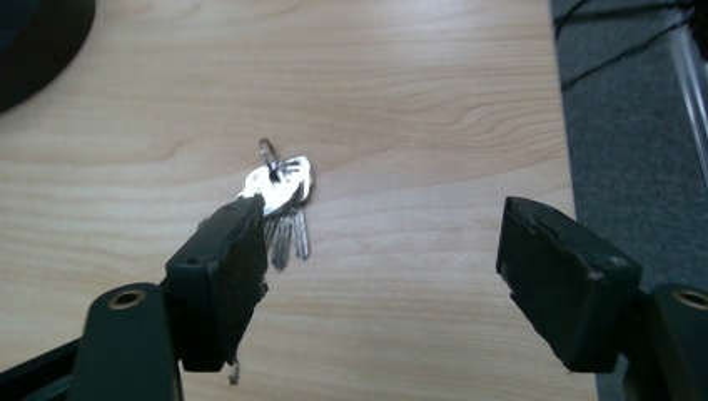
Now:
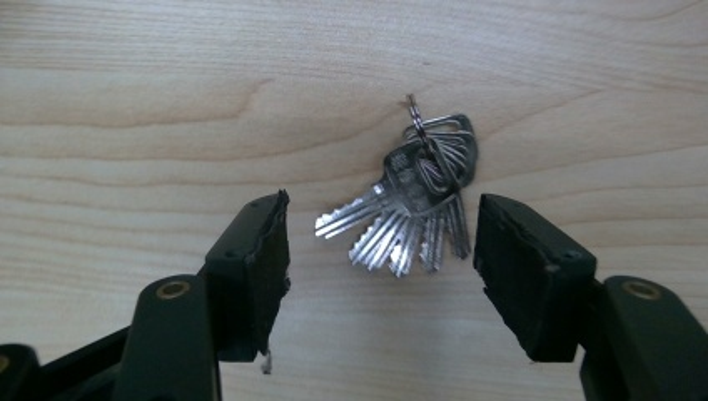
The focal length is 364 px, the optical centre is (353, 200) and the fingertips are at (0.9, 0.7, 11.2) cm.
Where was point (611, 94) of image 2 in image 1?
[400, 149]
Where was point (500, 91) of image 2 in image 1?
[329, 147]
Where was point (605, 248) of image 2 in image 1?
[417, 252]
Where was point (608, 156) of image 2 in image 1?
[404, 186]
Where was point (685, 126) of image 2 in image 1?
[451, 168]
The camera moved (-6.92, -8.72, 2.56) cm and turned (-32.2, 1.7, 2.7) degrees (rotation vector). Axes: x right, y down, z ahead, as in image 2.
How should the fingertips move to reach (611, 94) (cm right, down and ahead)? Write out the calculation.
Match in image 1: (400, 149)
Lens distortion: small
Without the rotation = (400, 149) rotated by (32.2, -1.7, -2.7) degrees = (392, -109)
Shift in x = 392 - 611 = -219 px
Pixels from centre = 392 - 353 = 39 px
Depth = (focal length * move right - pixels from centre * move ahead) / shift = (364 * (-6.92) - 39 * 2.56) / (-219) = (-2518.88 - 99.84) / (-219) = -2618.72 / (-219) = 12.0 cm
Right of the camera = (x - centre x) * depth / focal length = (611 - 353) * 12.0 / 364 = 8.5 cm
Down from the camera = (y - centre y) * depth / focal length = (94 - 200) * 12.0 / 364 = -3.5 cm
From the fingertips = (right, down, depth) - fingertips = (8.5, -3.5, 12.0) - (0.9, 0.7, 11.2) = (7.6, -4.2, 0.8) cm
Would closing now pinch that exact spot? no
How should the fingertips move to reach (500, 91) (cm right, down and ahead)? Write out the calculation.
Match in image 1: (329, 147)
Lens distortion: small
Without the rotation = (329, 147) rotated by (32.2, -1.7, -2.7) degrees = (300, -109)
Shift in x = 300 - 500 = -200 px
Pixels from centre = 300 - 353 = -53 px
Depth = (focal length * move right - pixels from centre * move ahead) / shift = (364 * (-6.92) - (-53) * 2.56) / (-200) = (-2518.88 - (-135.68)) / (-200) = -2383.2 / (-200) = 11.9 cm
Right of the camera = (x - centre x) * depth / focal length = (500 - 353) * 11.9 / 364 = 4.8 cm
Down from the camera = (y - centre y) * depth / focal length = (91 - 200) * 11.9 / 364 = -3.6 cm
From the fingertips = (right, down, depth) - fingertips = (4.8, -3.6, 11.9) - (0.9, 0.7, 11.2) = (3.9, -4.3, 0.7) cm
Would closing now pinch that exact spot? no
